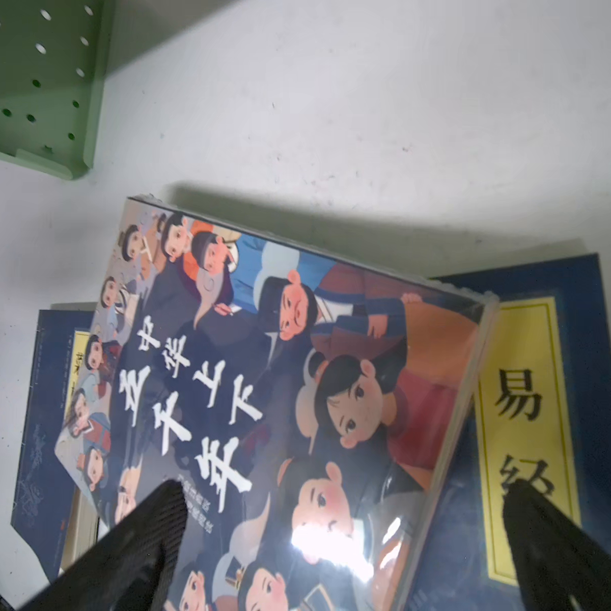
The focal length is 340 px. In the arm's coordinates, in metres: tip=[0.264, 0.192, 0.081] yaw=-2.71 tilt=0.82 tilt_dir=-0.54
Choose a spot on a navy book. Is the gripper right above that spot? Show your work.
Navy book: pixel (44, 484)
Spot straight below the gripper: (389, 467)
Error right in the picture ≈ -0.320 m
Error up in the picture ≈ -0.054 m
Picture right, in the arm's axes = (cos(yaw), sin(yaw)) = (cos(-2.71), sin(-2.71)) = (-0.908, -0.418)
Picture up, in the arm's axes = (-sin(yaw), cos(yaw)) = (0.418, -0.908)
Move = error right × picture right + error up × picture up = -0.320 × (-0.908, -0.418) + (-0.054) × (0.418, -0.908) = (0.268, 0.183) m
Goal = tip + move = (0.264, 0.192) + (0.268, 0.183) = (0.532, 0.375) m
Distance to move = √(0.268² + 0.183²) = 0.325 m
Lined up (within 0.02 m)? 0.325 ≥ 0.02, so no
